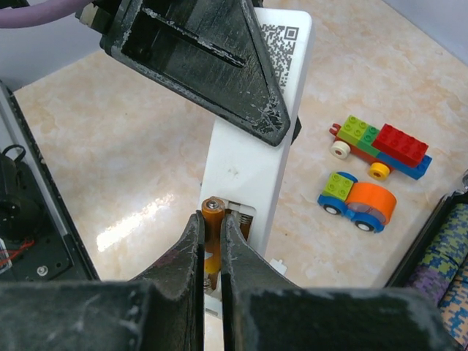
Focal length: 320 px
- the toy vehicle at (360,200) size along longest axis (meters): 0.091
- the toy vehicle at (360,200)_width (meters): 0.055
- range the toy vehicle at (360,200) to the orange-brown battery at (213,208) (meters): 0.334
